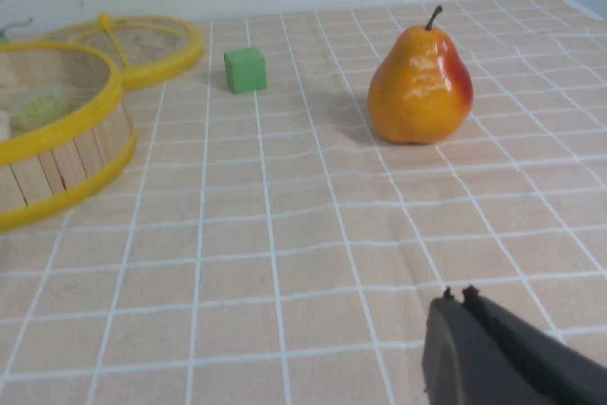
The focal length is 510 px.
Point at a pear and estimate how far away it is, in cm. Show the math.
Pixel: (419, 89)
Edges: (396, 41), (438, 141)
Span in the image = sqrt((438 - 396)**2 + (141 - 41)**2) = 108 px
True span ~ 8.7 cm
Depth = focal length * true span / span in the image = 510 * 8.7 / 108 = 41.1 cm
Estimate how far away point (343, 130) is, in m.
0.46
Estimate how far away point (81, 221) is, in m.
0.38
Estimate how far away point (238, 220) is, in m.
0.37
